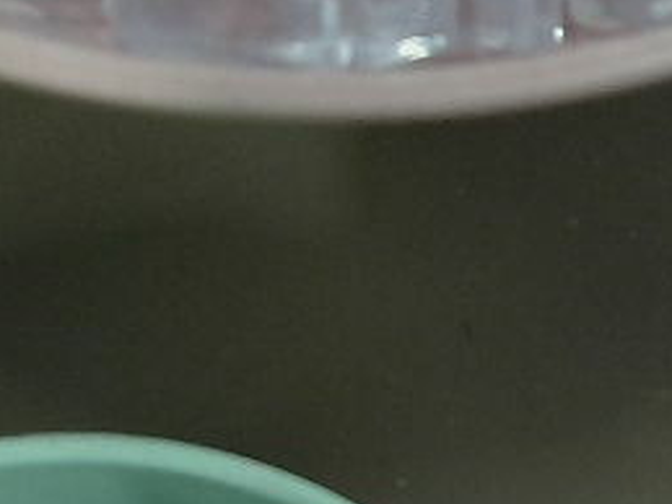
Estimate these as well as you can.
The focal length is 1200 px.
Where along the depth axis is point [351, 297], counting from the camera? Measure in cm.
18.9
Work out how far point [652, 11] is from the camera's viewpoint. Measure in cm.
11.4
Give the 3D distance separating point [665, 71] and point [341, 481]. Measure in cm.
11.4
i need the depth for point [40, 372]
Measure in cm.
19.5
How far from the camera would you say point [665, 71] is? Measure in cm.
8.9
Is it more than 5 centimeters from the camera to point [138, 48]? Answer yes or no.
yes
